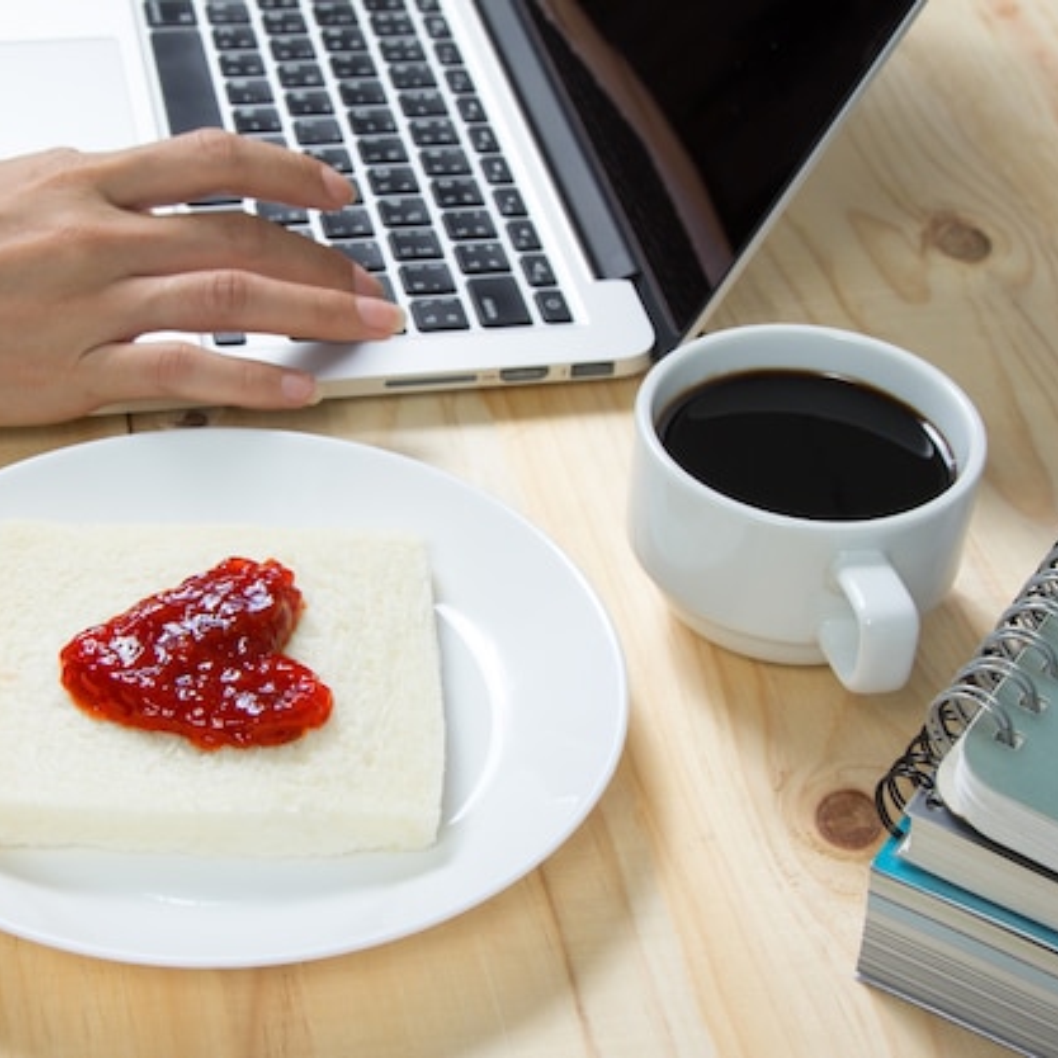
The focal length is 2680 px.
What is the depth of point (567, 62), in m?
0.861
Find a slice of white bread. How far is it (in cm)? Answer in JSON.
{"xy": [166, 772], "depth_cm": 63.6}
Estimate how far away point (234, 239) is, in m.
0.779
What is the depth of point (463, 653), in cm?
69.0
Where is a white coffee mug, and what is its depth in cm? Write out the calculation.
Position in the image: (790, 551)
Endpoints: (681, 348), (909, 673)
Span in pixels = √((909 - 681)² + (673 - 348)²) = 397 px
Physical span ≈ 9.8 cm
Depth = focal length × physical span / span in pixels = 2680 × 9.8 / 397 = 66.2 cm
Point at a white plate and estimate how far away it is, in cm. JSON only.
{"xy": [227, 909], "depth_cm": 62.3}
